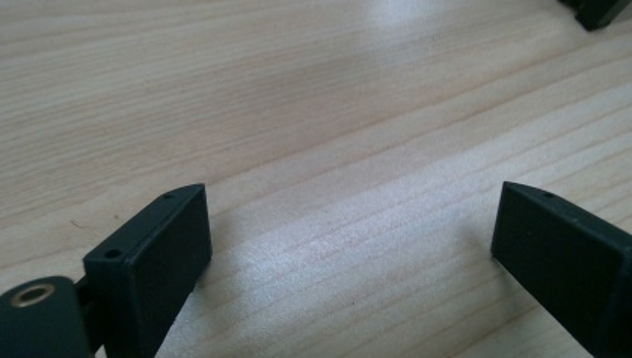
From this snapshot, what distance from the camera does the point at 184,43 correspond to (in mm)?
120

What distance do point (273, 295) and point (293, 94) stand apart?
0.064 m

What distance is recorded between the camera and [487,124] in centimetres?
10.6

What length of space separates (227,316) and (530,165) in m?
0.098

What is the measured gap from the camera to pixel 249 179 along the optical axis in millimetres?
98

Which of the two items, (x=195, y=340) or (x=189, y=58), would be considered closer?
(x=195, y=340)

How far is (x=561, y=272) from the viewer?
62 mm

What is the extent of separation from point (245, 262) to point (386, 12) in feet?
0.348

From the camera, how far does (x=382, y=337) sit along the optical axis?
80mm

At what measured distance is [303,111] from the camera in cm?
10.8

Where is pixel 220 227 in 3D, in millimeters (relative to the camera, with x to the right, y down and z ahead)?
(-27, 13, 91)

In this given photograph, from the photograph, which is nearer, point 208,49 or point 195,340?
point 195,340

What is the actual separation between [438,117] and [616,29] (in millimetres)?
85

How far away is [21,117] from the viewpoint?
0.106 m

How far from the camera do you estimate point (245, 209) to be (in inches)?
3.69

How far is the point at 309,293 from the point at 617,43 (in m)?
0.144

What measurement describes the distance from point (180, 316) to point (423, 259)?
0.212 feet

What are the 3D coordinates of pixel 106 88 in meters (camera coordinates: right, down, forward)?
(-0.072, -0.031, 0.111)

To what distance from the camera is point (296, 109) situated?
108mm

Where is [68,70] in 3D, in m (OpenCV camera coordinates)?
(-0.087, -0.038, 0.114)

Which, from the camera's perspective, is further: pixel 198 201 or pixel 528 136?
pixel 528 136
